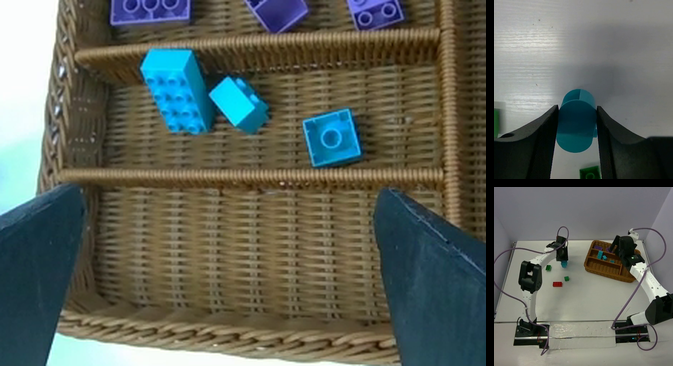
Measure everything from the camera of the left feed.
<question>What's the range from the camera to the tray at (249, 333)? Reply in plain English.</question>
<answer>That's 12.8 inches.</answer>
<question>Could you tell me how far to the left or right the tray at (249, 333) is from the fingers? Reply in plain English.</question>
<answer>0.3 inches right.</answer>
